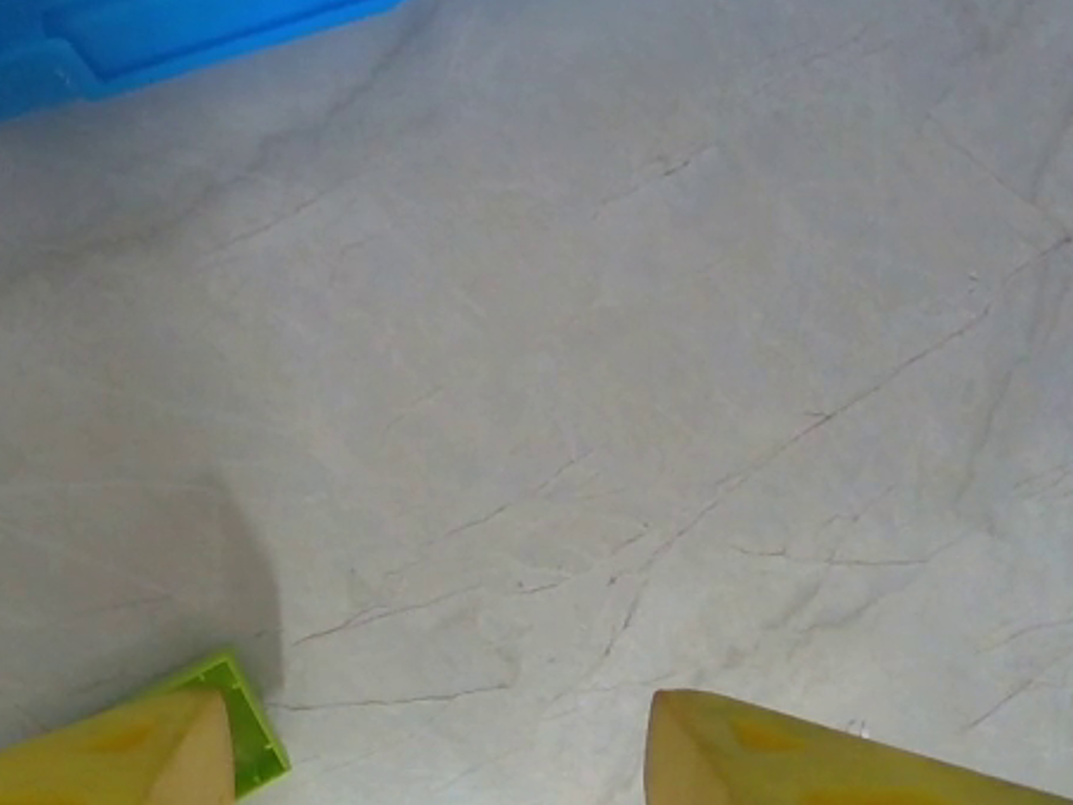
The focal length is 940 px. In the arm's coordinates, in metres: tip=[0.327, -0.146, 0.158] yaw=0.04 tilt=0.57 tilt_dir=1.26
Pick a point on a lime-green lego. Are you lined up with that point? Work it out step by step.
Lime-green lego: at (262, 761)
Spot straight below the gripper: (313, 575)
Error right in the picture ≈ -0.013 m
Error up in the picture ≈ -0.041 m
Picture right, in the arm's axes = (cos(yaw), sin(yaw)) = (cos(0.04), sin(0.04)) = (0.999, 0.040)
Picture up, in the arm's axes = (-sin(yaw), cos(yaw)) = (-0.040, 0.999)
Move = error right × picture right + error up × picture up = -0.013 × (0.999, 0.040) + (-0.041) × (-0.040, 0.999) = (-0.011, -0.041) m
Goal = tip + move = (0.327, -0.146) + (-0.011, -0.041) = (0.316, -0.187) m
Length of the move = √((-0.011)² + (-0.041)²) = 0.042 m
Lined up (within 0.02 m)? 0.042 ≥ 0.02, so no
